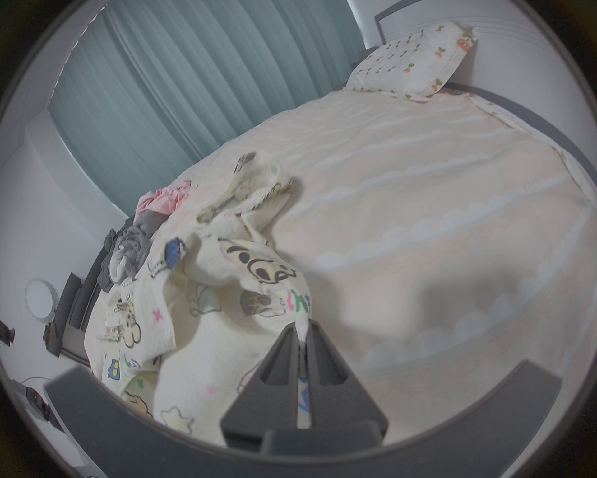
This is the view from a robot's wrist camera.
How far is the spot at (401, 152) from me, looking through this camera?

17.0 cm, roughly.

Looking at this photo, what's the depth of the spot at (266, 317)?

I'd estimate 11.2 cm.

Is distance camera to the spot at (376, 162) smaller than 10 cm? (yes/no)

No.

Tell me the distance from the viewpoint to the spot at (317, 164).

Looks like 22.3 cm.

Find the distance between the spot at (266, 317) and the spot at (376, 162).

It comes to 20.4 cm.

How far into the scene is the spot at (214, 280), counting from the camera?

About 11.9 cm.

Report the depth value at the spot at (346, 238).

About 13.3 cm.

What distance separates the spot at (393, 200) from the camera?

I'd say 13.1 cm.

